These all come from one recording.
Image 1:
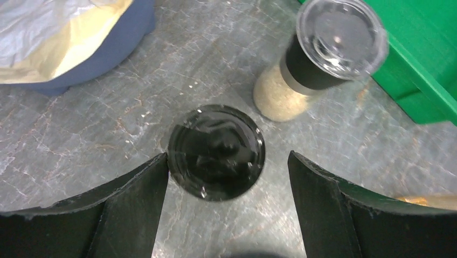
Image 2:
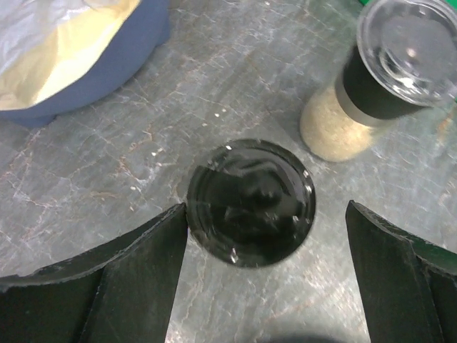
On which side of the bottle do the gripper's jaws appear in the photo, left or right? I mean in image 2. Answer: left
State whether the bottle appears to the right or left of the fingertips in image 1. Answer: right
